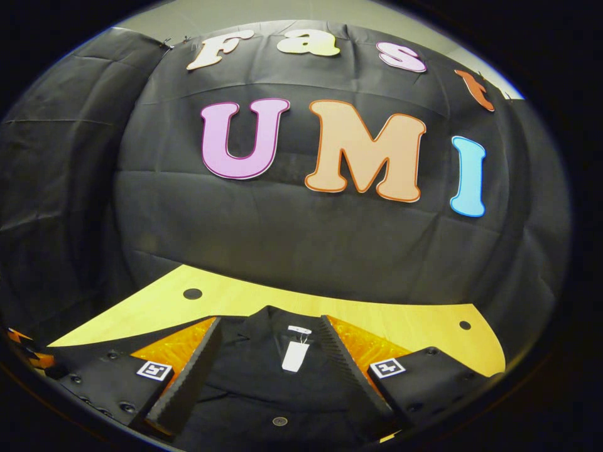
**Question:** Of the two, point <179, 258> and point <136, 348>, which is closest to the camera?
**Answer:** Point <136, 348>

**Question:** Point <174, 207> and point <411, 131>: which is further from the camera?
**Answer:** Point <174, 207>

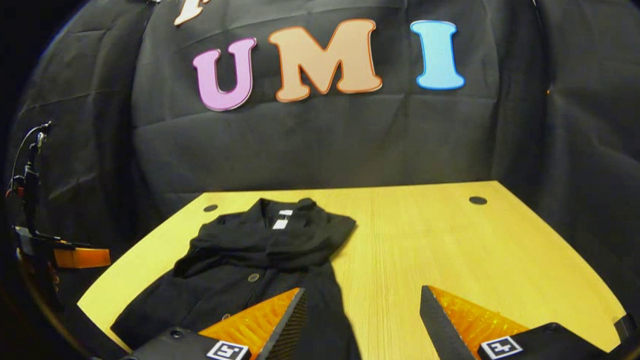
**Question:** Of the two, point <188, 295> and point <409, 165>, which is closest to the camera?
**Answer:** Point <188, 295>

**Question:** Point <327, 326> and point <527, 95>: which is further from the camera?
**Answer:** Point <527, 95>

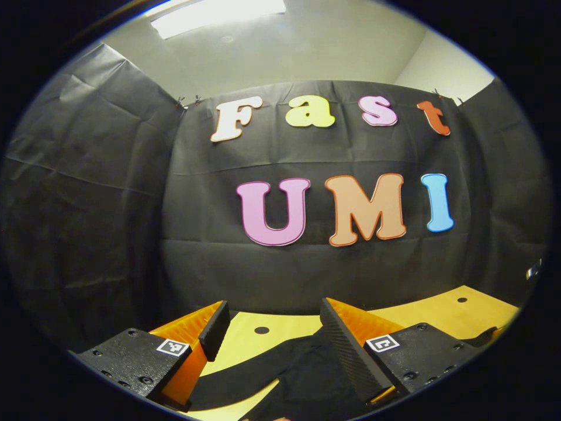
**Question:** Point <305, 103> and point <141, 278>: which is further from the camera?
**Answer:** Point <305, 103>

